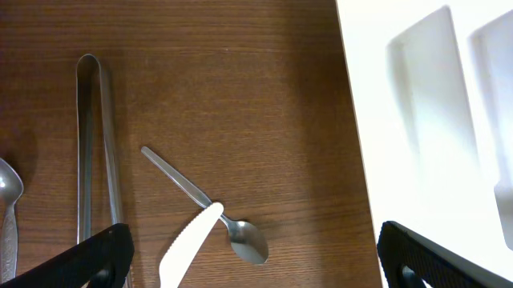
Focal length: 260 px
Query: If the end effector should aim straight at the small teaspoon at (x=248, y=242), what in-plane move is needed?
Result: 0.007 m left; 0.100 m down
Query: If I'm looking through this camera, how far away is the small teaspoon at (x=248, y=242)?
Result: ~0.221 m
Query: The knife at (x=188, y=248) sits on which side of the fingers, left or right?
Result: Left
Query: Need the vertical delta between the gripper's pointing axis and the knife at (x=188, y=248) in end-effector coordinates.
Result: 0.103 m down
